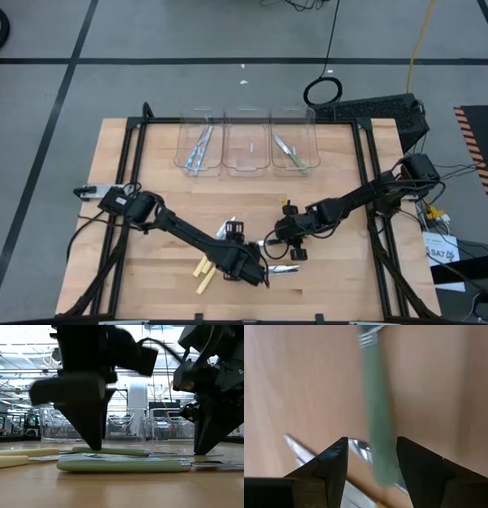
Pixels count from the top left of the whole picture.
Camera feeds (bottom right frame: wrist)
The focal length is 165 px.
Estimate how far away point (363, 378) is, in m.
0.12
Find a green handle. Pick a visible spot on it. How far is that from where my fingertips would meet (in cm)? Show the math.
Where the fingertips would meet: at (372, 446), depth ≈ 11.0 cm
Green handle: at (376, 416), depth ≈ 11.8 cm
Ahead = object depth - fingertip depth = 11.8 - 11.0 = 0.8 cm
Right of the fingertips ≈ 0.3 cm
Down from the fingertips ≈ -2.0 cm
Straight-line distance = √(ahead² + right² + down²) = √(0.8² + 0.3² + (-2.0)²) = 2.2 cm
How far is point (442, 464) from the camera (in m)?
0.07
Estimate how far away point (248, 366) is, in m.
0.16
